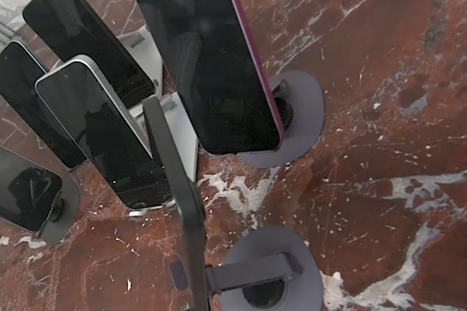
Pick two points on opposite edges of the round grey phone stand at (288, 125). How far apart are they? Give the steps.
Physical size ≈ 8.1 cm
Edge pixels: (269, 167), (311, 75)
Size in pixels = √((311 − 269)² + (167 − 75)²) = 101 px
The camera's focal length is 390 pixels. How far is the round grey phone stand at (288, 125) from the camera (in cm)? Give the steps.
Depth = focal length × physical size ÷ size in pixels = 390 × 8.1 ÷ 101 = 31.3 cm
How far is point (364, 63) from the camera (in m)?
0.304
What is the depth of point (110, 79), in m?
0.442
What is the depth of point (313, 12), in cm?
35.4
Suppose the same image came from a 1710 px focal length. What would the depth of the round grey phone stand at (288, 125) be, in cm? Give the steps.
Depth = focal length × physical size ÷ size in pixels = 1710 × 8.1 ÷ 101 = 137.1 cm
